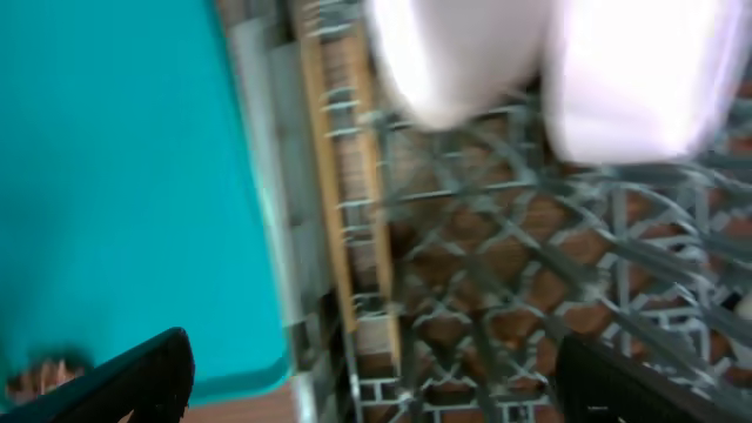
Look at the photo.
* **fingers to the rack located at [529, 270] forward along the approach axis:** 0.163 m.
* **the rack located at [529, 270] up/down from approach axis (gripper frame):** 0.084 m down.
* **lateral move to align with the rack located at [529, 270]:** 0.113 m right.
